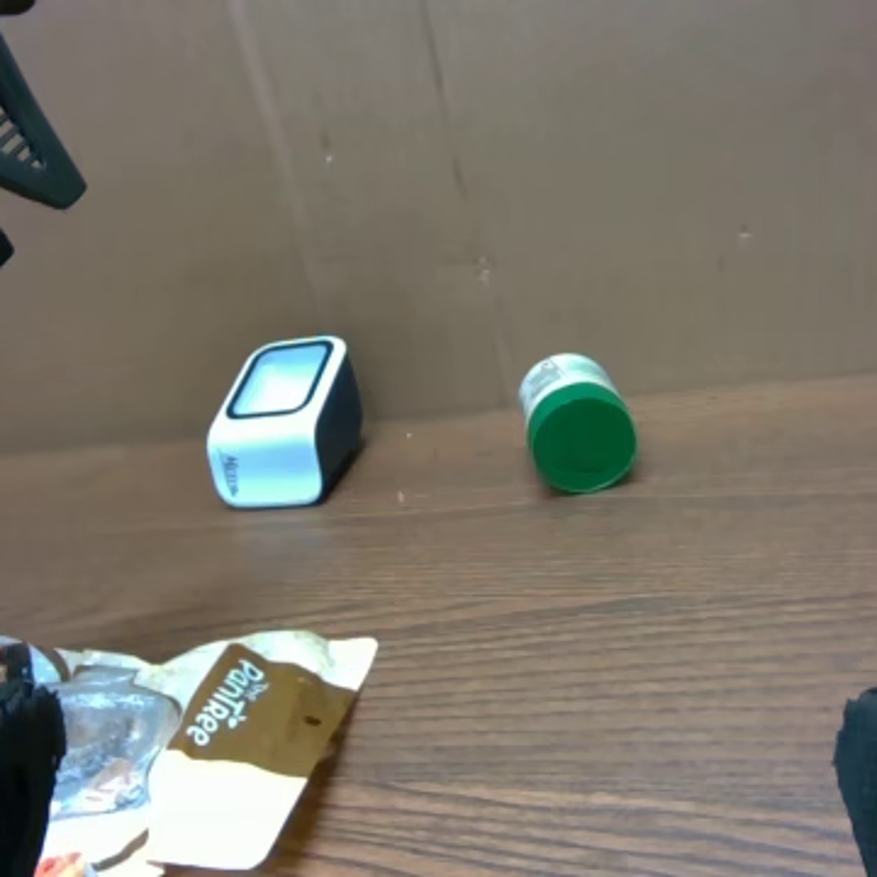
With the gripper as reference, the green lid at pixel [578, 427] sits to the right.
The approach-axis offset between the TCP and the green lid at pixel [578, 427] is 15 inches.
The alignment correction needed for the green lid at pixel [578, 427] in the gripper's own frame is 3 inches right and 5 inches down.
